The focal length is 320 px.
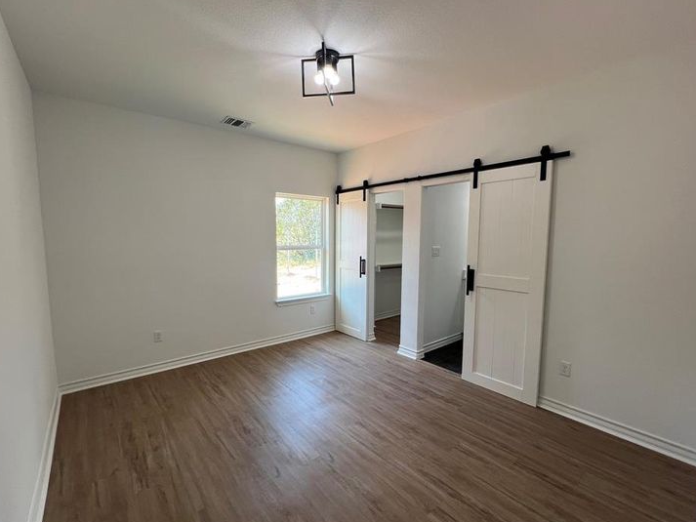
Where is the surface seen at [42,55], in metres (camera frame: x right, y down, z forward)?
(-2.03, -1.36, 2.16)

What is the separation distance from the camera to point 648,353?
2.25 metres

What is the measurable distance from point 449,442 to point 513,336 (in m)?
1.18

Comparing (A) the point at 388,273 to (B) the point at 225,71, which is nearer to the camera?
(B) the point at 225,71

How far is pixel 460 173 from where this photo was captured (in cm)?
325

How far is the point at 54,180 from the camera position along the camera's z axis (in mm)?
2799

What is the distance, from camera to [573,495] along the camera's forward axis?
181 cm

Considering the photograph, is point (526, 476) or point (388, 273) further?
point (388, 273)

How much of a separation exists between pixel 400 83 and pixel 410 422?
105 inches

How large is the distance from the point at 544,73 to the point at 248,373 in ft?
12.1

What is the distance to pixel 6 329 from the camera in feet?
4.77

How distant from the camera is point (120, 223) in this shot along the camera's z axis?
314cm

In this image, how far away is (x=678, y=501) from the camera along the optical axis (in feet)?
5.85

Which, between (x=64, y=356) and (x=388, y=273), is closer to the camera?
(x=64, y=356)

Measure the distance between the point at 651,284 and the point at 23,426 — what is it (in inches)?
149

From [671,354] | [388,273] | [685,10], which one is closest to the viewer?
[685,10]

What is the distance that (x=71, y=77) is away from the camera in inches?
97.3

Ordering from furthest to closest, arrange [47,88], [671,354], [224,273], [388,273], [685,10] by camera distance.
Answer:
[388,273] > [224,273] > [47,88] > [671,354] > [685,10]

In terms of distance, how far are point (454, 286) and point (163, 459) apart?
3629 mm

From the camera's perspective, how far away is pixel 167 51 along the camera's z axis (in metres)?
2.13

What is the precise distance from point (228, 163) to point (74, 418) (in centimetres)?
280

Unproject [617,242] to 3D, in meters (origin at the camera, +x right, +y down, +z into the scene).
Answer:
(1.93, -0.13, 2.35)

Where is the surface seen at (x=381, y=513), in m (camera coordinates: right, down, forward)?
(0.17, 1.33, 1.68)
